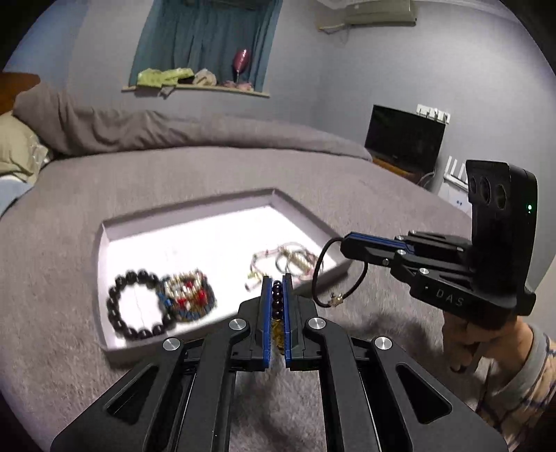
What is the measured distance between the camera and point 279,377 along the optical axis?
0.14 metres

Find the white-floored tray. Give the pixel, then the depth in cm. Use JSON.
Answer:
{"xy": [195, 240], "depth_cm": 27.6}

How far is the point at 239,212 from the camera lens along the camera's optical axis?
352mm

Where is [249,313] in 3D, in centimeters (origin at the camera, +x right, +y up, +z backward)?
(-1.3, -3.8, -9.1)

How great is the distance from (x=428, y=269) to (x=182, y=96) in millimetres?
2351

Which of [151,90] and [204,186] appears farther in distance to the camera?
[151,90]

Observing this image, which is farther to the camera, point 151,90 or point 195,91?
point 195,91

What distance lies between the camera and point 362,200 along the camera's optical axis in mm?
517

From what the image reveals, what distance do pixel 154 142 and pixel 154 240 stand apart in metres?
0.59

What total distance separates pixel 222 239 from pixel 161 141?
0.62 metres

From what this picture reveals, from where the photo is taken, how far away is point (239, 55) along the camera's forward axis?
2053mm

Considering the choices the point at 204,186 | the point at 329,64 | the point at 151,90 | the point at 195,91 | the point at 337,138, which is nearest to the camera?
the point at 204,186

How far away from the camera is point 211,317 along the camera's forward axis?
0.19 metres

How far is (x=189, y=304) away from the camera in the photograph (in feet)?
0.59

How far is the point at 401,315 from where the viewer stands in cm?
21.4

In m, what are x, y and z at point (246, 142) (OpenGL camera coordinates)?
(-0.131, 0.355, -0.819)

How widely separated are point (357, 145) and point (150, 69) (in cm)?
222.9

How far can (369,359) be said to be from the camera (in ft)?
0.21
